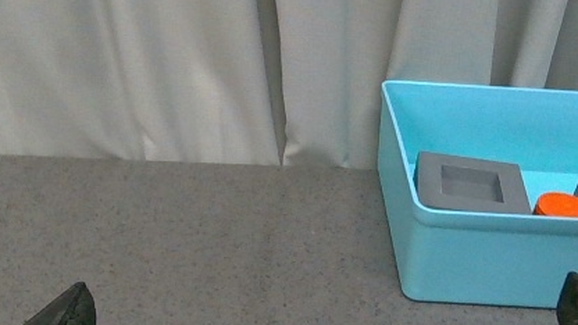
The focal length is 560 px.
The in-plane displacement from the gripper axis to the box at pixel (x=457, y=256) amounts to 13.8 cm to the right and 19.0 cm down.
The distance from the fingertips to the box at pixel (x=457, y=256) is 35.7 cm.
